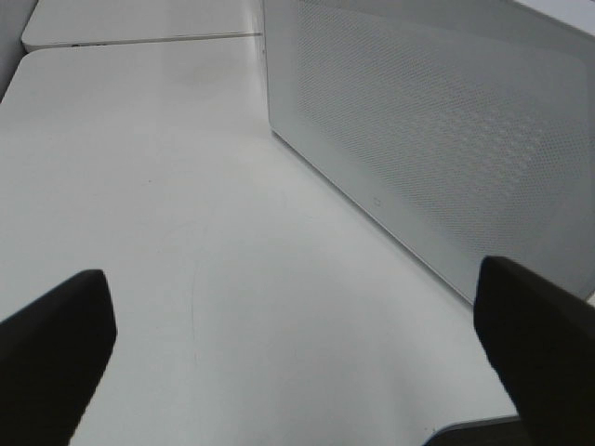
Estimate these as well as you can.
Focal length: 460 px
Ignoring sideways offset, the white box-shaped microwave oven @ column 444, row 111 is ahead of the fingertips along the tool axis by 21.0 cm.
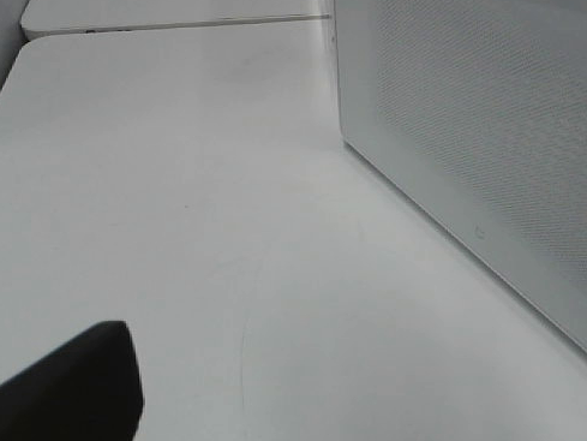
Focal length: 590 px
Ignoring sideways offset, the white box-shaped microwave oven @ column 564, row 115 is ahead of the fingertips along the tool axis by 21.2 cm.
